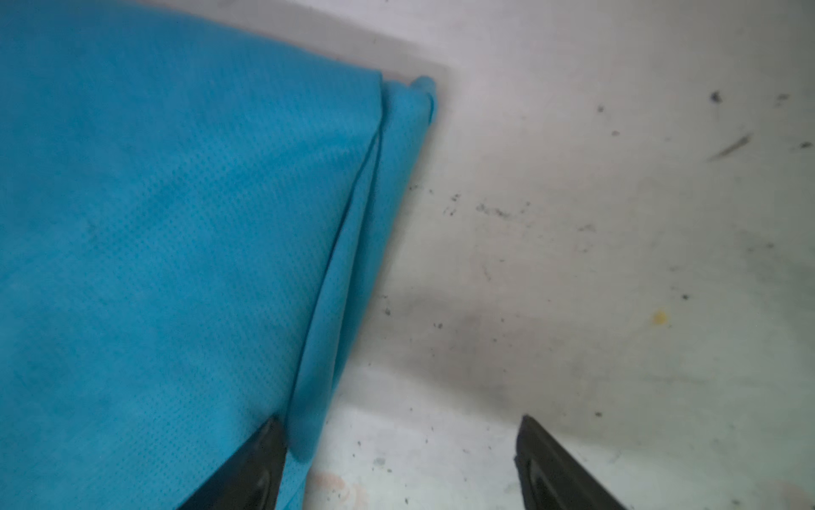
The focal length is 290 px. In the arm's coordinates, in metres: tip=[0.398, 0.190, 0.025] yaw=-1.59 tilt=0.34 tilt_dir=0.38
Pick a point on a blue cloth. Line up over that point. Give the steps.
Blue cloth: pixel (207, 158)
Where the gripper would land: (406, 406)
Gap right in the picture ~ -0.054 m
Gap up in the picture ~ 0.079 m
Picture right, in the arm's axes = (cos(yaw), sin(yaw)) = (cos(-1.59), sin(-1.59)) = (-0.019, -1.000)
Picture up, in the arm's axes = (-sin(yaw), cos(yaw)) = (1.000, -0.019)
Move = gap right * picture right + gap up * picture up = -0.054 * (-0.019, -1.000) + 0.079 * (1.000, -0.019) = (0.080, 0.052) m
Goal = tip + move = (0.398, 0.190) + (0.080, 0.052) = (0.478, 0.242) m
Distance to move = sqrt(0.080**2 + 0.052**2) = 0.095 m
Lined up already (within 0.02 m)? 0.095 >= 0.02, so no
